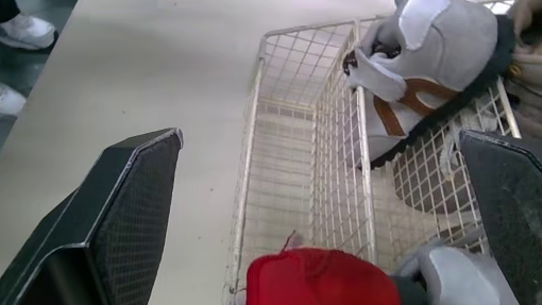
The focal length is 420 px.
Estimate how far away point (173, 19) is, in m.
0.43
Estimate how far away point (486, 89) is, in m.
0.24
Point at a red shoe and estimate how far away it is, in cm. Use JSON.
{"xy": [319, 290], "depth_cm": 15.0}
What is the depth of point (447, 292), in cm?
16.5
